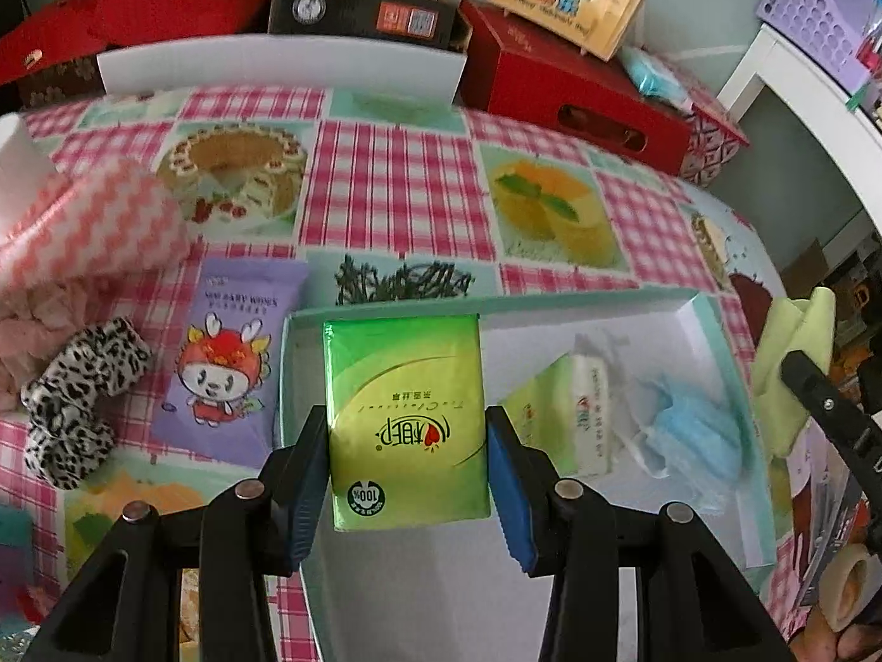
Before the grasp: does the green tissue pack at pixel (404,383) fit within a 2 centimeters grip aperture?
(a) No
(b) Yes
a
